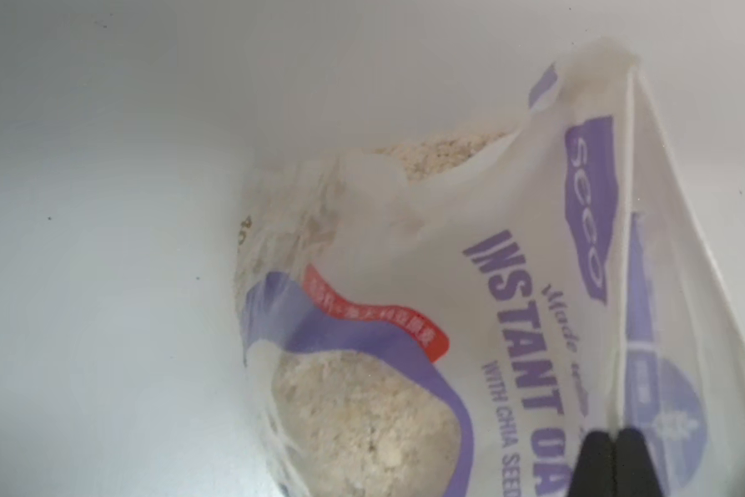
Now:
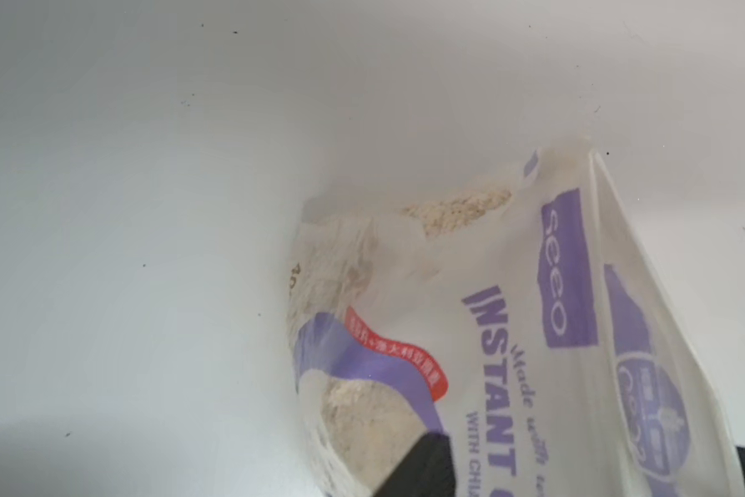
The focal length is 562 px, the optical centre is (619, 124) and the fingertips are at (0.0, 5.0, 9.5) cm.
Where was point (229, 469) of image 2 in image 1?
[161, 457]
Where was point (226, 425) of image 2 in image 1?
[157, 406]
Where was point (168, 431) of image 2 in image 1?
[84, 414]
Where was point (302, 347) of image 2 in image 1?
[250, 313]
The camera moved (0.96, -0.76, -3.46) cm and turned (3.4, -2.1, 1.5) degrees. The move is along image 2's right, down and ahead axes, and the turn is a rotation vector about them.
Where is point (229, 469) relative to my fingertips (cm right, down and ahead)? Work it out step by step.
Same point in image 1: (161, 457)
Lens distortion: small
Corrected for the turn = (161, 457) rotated by (-3.4, 2.1, -1.5) degrees = (187, 505)
Shift in x = 187 - 229 = -42 px
Pixels from centre = 187 - 619 = -432 px
Depth = (focal length * move right - pixels from centre * move ahead) / shift = (562 * 0.96 - (-432) * (-3.46)) / (-42) = (539.52 - 1494.72) / (-42) = -955.2 / (-42) = 22.7 cm
Right of the camera ~ -15.9 cm
Down from the camera ~ 13.1 cm
From the fingertips = (right, down, depth) - fingertips = (-15.9, 13.1, 22.7) - (0.0, 5.0, 9.5) = (-15.9, 8.1, 13.2) cm
If I closed now, would that point be between the fingertips? no
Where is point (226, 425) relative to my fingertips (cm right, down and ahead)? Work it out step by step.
Same point in image 1: (157, 406)
Lens distortion: small
Corrected for the turn = (157, 406) rotated by (-3.4, 2.1, -1.5) degrees = (184, 452)
Shift in x = 184 - 226 = -42 px
Pixels from centre = 184 - 619 = -435 px
Depth = (focal length * move right - pixels from centre * move ahead) / shift = (562 * 0.96 - (-435) * (-3.46)) / (-42) = (539.52 - 1505.1) / (-42) = -965.58 / (-42) = 23.0 cm
Right of the camera ~ -16.1 cm
Down from the camera ~ 11.5 cm
From the fingertips = (right, down, depth) - fingertips = (-16.1, 11.5, 23.0) - (0.0, 5.0, 9.5) = (-16.1, 6.5, 13.5) cm
If I closed now, would that point be between the fingertips? no
